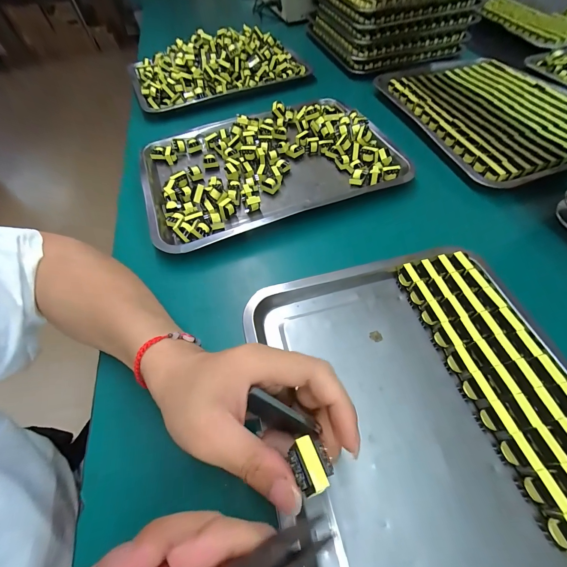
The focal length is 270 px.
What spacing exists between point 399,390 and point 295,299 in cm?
13.5

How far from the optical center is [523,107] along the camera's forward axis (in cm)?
46.2

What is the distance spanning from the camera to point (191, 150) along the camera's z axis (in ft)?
1.550

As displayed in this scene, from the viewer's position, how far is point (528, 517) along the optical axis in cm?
20.1

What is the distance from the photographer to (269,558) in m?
0.116

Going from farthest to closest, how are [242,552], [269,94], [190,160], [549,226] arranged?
1. [269,94]
2. [190,160]
3. [549,226]
4. [242,552]

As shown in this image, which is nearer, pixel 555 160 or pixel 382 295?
pixel 382 295

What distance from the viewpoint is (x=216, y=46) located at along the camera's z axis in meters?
0.596

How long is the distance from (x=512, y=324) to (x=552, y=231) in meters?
0.217

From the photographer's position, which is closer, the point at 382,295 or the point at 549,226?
the point at 382,295

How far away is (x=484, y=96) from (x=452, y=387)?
1.766 feet

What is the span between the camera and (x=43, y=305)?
10.27 inches

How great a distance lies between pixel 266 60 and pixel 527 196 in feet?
1.943

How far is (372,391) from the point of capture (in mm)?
252

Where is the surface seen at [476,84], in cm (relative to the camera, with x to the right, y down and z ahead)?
(36.5, -37.5, 50.9)

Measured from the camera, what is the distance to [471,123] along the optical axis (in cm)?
45.1

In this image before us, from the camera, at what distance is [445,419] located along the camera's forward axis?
0.238 m

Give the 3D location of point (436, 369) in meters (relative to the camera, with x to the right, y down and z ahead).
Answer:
(0.149, 0.084, 0.262)

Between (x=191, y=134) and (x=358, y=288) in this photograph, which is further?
(x=191, y=134)

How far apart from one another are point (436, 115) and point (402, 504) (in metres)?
0.549

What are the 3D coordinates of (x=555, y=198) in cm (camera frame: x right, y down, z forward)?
(36.6, -11.4, 36.2)

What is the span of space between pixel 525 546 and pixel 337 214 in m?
0.347

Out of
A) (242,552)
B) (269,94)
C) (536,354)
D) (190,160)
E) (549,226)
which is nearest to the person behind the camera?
(242,552)
